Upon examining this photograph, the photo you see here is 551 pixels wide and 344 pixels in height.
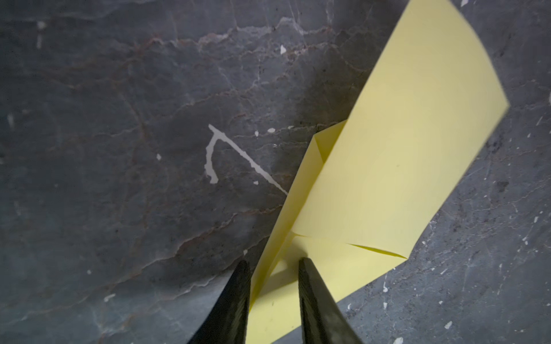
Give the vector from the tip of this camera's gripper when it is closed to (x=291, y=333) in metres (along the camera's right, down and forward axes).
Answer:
(0.011, 0.046, 0.023)

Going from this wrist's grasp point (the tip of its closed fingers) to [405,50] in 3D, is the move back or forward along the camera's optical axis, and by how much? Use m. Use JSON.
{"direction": "back", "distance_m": 0.019}

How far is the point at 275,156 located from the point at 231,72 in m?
0.041

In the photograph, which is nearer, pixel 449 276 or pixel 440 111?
pixel 440 111

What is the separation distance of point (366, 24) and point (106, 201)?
0.142 m

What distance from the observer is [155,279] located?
0.300 ft

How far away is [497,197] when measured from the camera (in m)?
0.146

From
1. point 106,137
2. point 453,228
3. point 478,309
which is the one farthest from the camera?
point 478,309

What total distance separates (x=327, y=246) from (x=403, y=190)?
4.9 centimetres

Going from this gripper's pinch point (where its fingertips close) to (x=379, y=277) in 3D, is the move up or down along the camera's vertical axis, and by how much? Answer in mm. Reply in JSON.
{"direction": "down", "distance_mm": 21}

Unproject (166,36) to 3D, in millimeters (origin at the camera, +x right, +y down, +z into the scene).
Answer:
(-43, -47, 76)

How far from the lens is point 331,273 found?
0.344 ft

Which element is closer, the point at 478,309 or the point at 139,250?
the point at 139,250

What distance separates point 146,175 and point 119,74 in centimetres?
3.8

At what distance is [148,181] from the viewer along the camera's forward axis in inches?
3.29

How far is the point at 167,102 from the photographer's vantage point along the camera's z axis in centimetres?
8.0

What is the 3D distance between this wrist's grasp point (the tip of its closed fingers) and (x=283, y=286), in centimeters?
0.8

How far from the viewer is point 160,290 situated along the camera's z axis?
93mm

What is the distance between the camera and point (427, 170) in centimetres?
10.3

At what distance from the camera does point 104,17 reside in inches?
2.78

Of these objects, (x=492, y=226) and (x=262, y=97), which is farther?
(x=492, y=226)

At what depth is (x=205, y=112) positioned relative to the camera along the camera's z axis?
0.278ft

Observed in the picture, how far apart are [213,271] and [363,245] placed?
8.1cm

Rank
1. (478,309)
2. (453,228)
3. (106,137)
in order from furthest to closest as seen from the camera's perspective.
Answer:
(478,309) > (453,228) > (106,137)

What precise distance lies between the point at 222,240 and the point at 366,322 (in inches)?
4.61

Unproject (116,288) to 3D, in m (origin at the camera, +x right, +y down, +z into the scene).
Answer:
(-0.072, 0.054, 0.088)

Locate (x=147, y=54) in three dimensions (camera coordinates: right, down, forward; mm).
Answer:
(-51, -40, 76)
